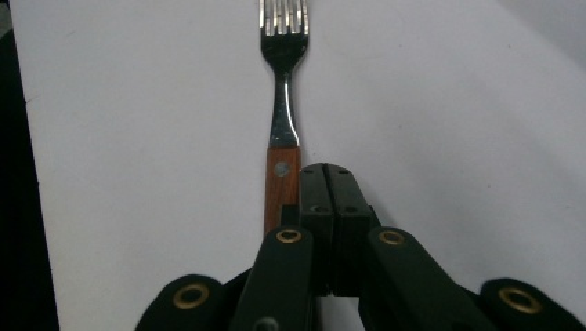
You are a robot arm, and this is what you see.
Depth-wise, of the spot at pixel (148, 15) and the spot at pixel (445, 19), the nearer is the spot at pixel (445, 19).
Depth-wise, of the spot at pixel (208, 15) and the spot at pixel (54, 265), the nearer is the spot at pixel (54, 265).
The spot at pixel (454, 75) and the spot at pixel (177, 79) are 0.128 m apart.
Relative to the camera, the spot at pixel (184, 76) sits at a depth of 0.148 m.
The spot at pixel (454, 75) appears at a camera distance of 0.130 m.
